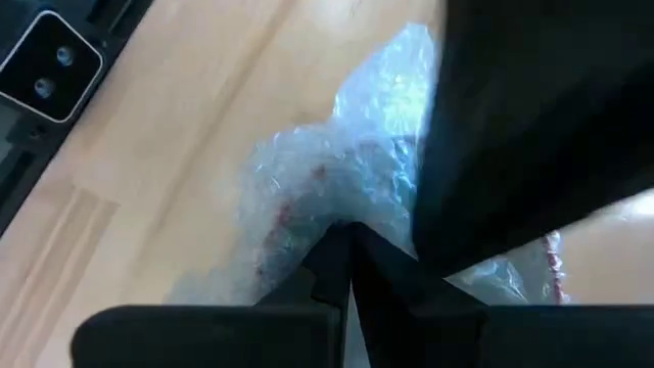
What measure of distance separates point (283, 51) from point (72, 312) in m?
0.163

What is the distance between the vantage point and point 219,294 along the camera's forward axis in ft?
0.521

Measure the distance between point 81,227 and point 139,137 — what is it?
50mm

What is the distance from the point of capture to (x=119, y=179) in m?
0.160

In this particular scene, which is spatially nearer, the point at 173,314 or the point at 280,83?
the point at 173,314

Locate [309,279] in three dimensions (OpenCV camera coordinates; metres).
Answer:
(-0.003, 0.019, 0.067)

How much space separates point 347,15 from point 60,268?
0.194 m

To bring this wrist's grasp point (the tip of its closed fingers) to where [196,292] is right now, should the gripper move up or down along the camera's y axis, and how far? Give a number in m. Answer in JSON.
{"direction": "down", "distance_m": 0.033}

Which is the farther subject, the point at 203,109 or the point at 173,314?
the point at 203,109

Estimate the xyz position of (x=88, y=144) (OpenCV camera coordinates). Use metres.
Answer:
(-0.115, -0.020, 0.159)

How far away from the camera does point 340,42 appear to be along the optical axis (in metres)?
0.183

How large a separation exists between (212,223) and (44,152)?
0.273 ft

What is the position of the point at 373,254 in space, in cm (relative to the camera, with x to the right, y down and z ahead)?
(1.2, 1.7, 8.1)

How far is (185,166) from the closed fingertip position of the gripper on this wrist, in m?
0.102

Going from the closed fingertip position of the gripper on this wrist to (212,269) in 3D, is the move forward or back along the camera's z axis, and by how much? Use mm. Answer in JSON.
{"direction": "forward", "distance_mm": 51}

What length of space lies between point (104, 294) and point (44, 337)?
1.17 inches

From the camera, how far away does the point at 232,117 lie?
17.1 cm

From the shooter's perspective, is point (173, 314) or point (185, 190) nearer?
point (173, 314)

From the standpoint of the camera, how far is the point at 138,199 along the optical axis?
0.160 meters

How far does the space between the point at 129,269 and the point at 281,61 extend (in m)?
0.129

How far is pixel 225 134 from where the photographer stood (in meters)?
0.169

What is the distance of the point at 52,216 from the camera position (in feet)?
0.503

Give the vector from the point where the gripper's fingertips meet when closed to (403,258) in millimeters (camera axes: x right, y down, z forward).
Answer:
(8, -1, -30)

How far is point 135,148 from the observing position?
0.163 m

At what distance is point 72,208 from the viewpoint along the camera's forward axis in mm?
155
